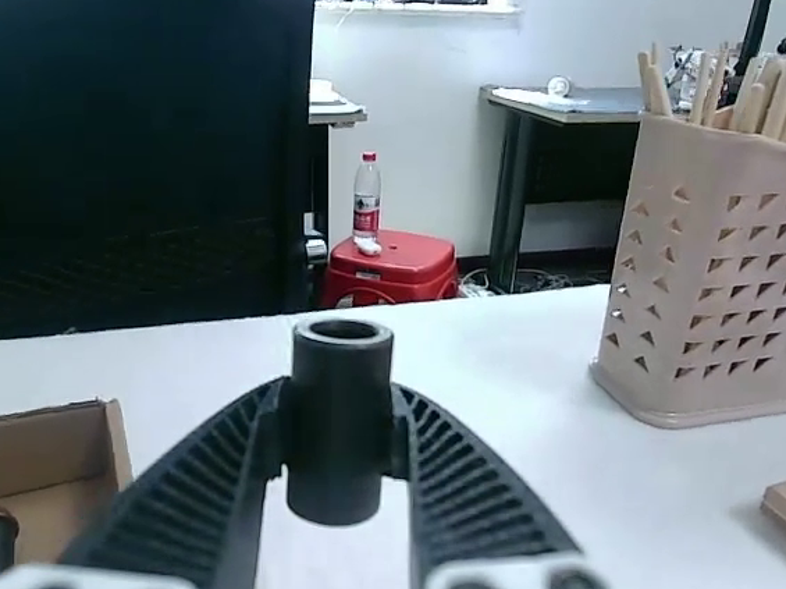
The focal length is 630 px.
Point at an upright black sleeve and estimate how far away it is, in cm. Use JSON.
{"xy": [340, 456], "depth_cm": 12.0}
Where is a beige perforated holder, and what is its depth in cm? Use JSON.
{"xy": [712, 298], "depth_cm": 30.0}
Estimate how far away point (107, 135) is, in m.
0.653
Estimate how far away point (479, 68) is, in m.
1.715
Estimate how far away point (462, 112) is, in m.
1.754
